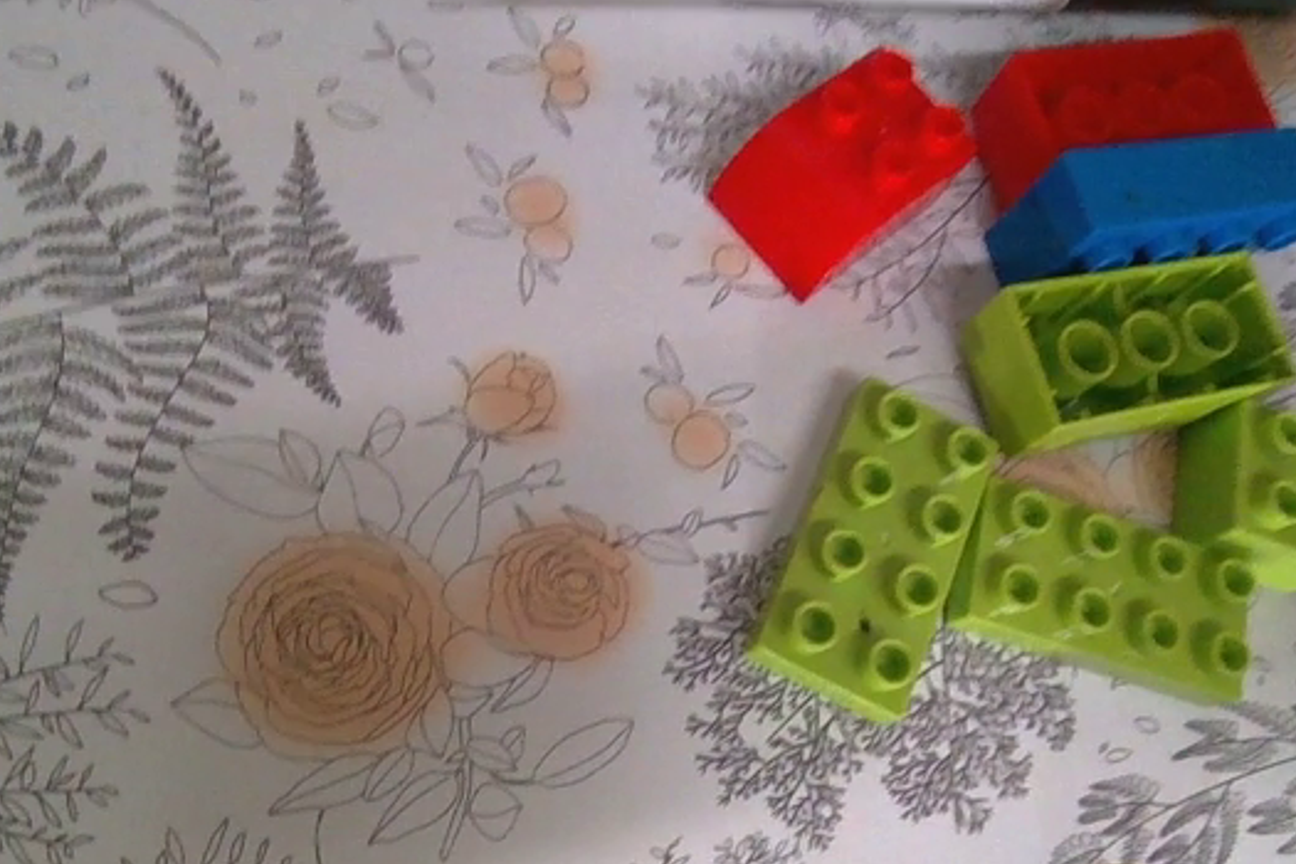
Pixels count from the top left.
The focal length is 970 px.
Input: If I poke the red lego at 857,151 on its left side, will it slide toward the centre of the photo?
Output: no
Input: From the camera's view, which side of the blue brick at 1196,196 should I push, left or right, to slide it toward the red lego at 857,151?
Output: right
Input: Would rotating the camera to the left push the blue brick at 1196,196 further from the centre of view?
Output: yes
